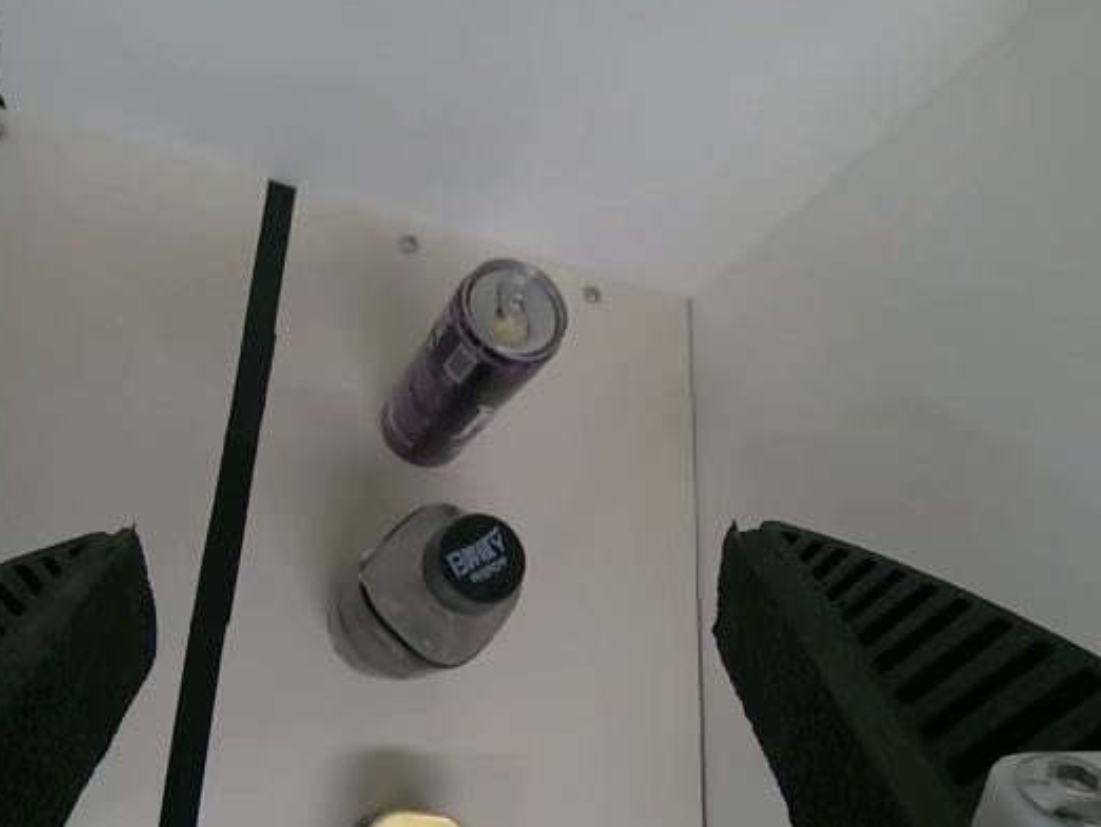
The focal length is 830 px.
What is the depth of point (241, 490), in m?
0.47
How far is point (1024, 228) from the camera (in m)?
0.39
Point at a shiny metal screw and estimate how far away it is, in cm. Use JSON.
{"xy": [1068, 787], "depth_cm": 6.0}
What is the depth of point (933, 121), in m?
0.45
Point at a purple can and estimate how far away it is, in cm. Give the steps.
Position in the image: (505, 319)
Edges: (432, 327), (507, 399)
Apparent size = √((507 − 432)² + (399 − 327)²) = 104 px
Real size ≈ 5.1 cm
Distance = focal length × real size ÷ apparent size = 830 × 5.1 ÷ 104 = 40.7 cm
